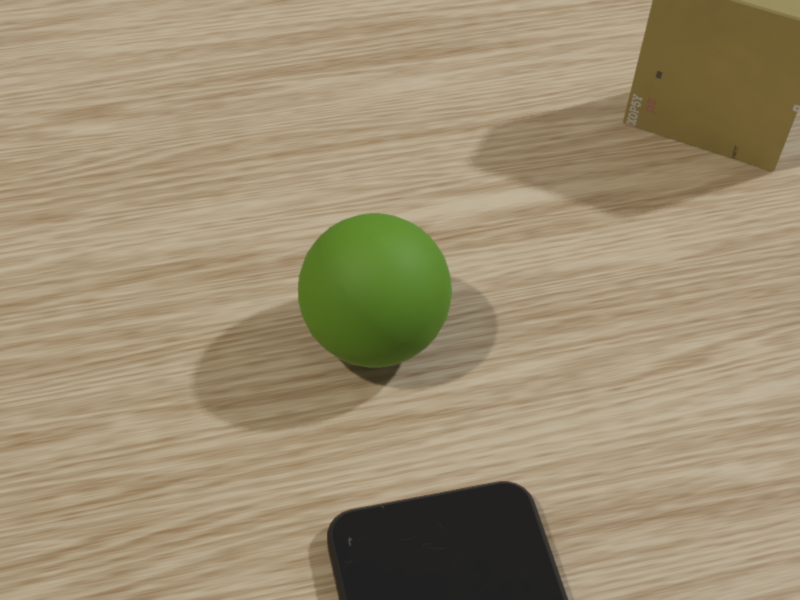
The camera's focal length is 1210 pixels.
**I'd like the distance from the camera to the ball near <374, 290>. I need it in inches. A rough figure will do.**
16 inches or so.

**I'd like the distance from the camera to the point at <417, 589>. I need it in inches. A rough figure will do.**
16 inches or so.

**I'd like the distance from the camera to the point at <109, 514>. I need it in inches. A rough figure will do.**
16 inches or so.

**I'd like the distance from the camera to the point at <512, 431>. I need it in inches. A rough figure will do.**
17 inches or so.

